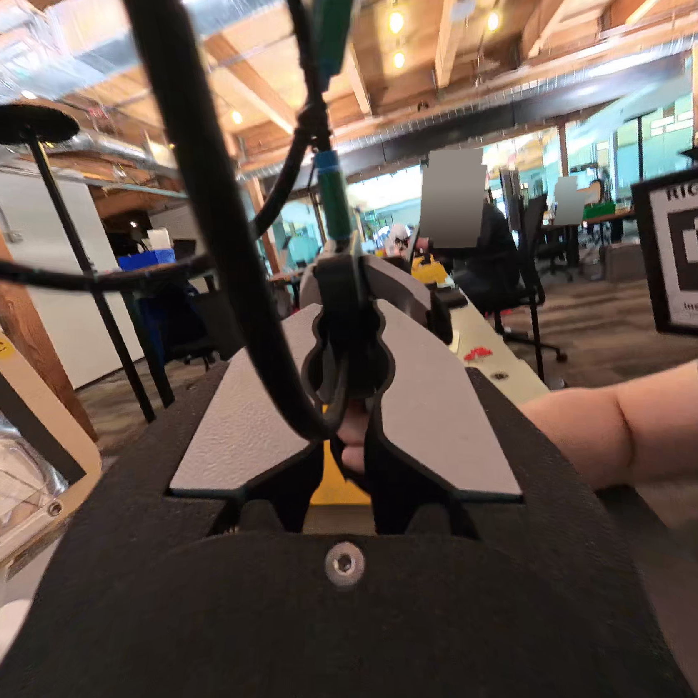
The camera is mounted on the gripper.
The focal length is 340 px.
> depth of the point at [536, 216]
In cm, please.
Estimated at 185.2 centimeters.
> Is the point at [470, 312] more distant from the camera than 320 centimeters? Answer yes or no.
No
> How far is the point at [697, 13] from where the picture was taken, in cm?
Close to 394.8 centimeters.
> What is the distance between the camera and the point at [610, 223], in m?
The depth is 3.815 meters.
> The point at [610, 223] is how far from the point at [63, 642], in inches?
The distance is about 200.5 inches.
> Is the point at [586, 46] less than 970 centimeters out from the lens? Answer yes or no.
Yes
